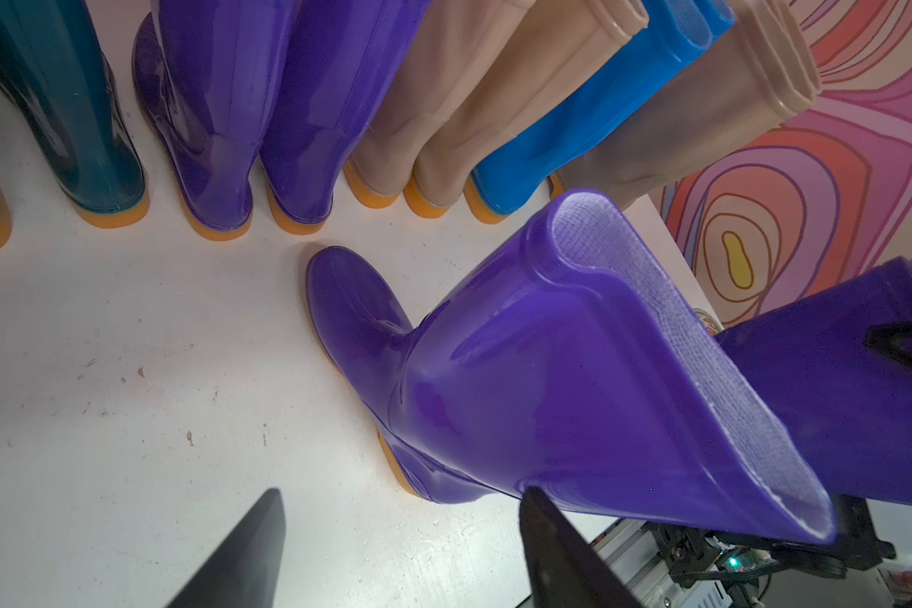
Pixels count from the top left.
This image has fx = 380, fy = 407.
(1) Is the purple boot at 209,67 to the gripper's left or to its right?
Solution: left
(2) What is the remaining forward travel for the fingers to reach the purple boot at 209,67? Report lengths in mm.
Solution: 156 millimetres
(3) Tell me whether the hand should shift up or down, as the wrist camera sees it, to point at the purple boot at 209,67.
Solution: up
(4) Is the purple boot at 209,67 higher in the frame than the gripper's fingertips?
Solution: yes
